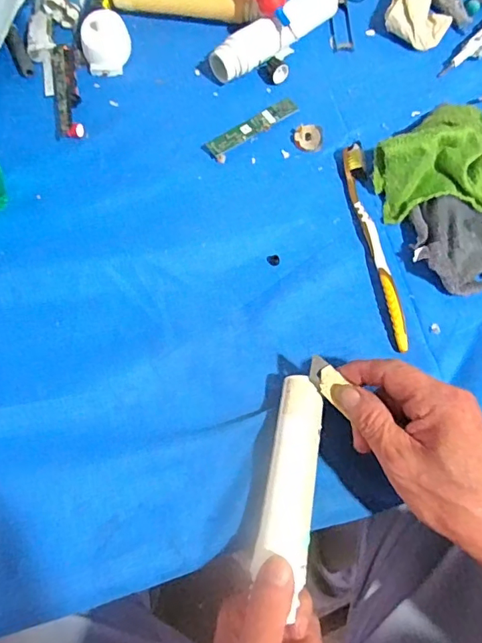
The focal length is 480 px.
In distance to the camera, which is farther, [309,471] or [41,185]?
[41,185]

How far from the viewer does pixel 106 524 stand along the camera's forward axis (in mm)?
326

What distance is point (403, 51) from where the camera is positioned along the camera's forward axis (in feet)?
1.554

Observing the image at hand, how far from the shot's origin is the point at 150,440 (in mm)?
345

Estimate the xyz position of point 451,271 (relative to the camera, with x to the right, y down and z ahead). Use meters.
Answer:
(0.161, -0.038, 0.368)

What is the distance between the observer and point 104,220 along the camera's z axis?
40.9cm

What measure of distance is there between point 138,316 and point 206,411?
94 millimetres

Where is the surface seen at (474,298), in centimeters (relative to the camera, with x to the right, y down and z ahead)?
(18.4, -1.8, 37.9)

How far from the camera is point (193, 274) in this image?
389 mm

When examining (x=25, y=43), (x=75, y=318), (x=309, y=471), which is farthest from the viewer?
(x=25, y=43)

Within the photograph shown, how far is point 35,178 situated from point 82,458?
0.819 ft

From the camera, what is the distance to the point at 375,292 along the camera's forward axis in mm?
386

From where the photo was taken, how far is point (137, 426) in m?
0.348

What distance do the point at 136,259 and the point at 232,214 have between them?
3.51 inches

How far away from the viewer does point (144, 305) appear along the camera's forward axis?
1.257 ft

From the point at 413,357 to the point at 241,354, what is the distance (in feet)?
0.429

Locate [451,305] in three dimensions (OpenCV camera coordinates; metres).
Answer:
(0.166, -0.013, 0.379)

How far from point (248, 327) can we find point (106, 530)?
0.174 metres

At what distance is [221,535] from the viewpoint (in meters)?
0.327

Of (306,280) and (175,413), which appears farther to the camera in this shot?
(306,280)

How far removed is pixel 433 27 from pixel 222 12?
208 mm

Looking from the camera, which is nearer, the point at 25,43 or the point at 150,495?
the point at 150,495

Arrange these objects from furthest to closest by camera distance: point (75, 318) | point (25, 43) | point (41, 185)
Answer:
1. point (25, 43)
2. point (41, 185)
3. point (75, 318)
